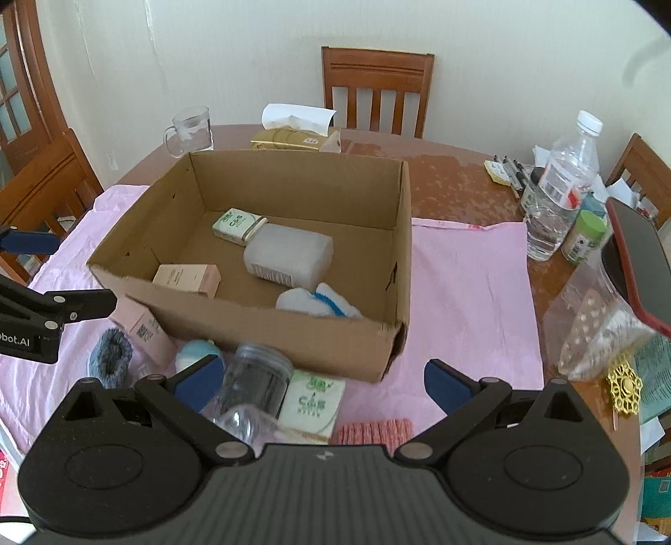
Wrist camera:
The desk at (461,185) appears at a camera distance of 48.4 cm.
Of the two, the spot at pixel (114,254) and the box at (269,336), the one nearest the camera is the box at (269,336).
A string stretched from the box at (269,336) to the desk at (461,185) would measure 43.4 cm.
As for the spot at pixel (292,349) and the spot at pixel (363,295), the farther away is the spot at pixel (363,295).
